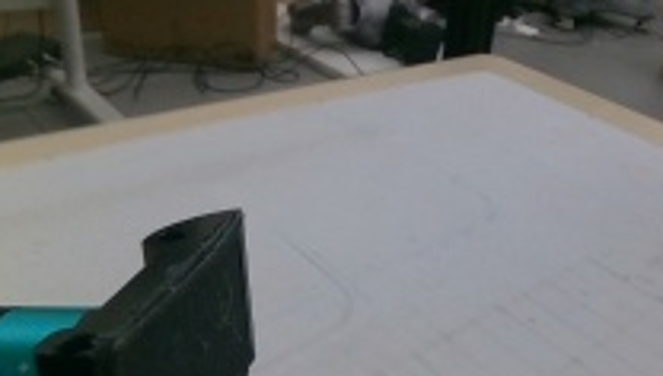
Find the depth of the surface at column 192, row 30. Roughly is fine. 233 cm
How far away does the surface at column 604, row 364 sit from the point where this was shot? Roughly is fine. 30 cm
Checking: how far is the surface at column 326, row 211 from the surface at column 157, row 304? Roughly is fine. 34 cm
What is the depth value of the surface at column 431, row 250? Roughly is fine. 38 cm
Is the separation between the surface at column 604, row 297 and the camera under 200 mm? No
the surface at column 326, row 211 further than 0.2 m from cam Yes
